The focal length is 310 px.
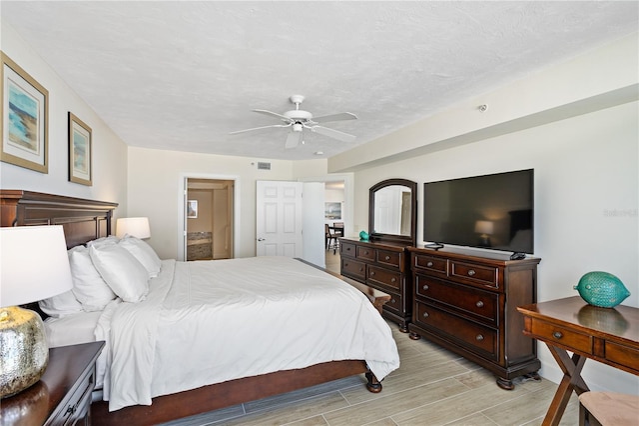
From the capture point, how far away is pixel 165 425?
6.84 feet

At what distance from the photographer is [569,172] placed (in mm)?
2520

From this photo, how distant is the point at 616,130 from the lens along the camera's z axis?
2252mm

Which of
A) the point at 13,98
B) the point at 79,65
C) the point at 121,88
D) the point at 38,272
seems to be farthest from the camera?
the point at 121,88

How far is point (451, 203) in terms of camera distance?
10.8 feet

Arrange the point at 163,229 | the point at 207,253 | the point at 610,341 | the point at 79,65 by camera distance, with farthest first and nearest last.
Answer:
the point at 207,253 → the point at 163,229 → the point at 79,65 → the point at 610,341

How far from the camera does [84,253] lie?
204 cm

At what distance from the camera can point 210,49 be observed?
6.67 feet

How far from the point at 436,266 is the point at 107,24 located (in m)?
3.25

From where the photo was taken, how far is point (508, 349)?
253cm

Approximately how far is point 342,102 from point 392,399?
2.58 metres

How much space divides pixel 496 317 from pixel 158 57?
330 cm

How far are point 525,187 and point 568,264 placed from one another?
28.3 inches

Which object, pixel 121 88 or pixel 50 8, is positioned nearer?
pixel 50 8

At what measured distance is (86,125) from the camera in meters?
2.99

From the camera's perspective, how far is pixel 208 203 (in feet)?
31.1

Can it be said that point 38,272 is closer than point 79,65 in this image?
Yes

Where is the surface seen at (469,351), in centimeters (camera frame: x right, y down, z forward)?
(138, 127, 282)

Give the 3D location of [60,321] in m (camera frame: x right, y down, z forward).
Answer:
(-1.51, 0.63, 1.79)

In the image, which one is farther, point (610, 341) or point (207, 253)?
point (207, 253)

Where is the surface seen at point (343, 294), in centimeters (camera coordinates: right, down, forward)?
(19, 64, 240)

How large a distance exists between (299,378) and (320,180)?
4.14 m

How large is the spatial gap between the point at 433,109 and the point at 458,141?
46 centimetres
